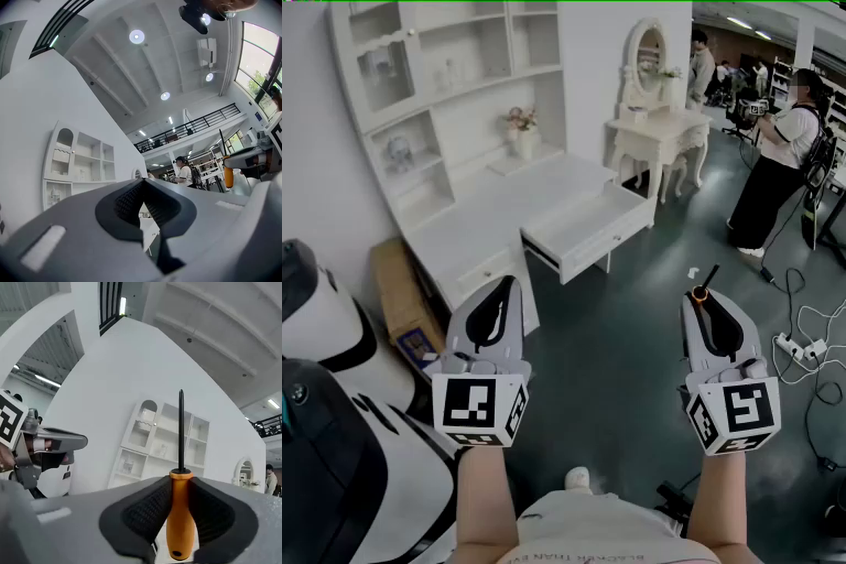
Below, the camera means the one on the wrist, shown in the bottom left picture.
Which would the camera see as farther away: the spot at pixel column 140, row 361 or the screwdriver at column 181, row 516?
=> The spot at pixel column 140, row 361
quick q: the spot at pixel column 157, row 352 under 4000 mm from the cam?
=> Yep
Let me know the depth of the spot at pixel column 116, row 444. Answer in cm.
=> About 126.4 cm
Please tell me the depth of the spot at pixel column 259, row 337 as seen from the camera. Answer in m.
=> About 2.150 m
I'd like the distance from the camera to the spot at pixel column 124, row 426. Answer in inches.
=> About 52.5 in
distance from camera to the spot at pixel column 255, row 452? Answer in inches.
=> About 59.6 in
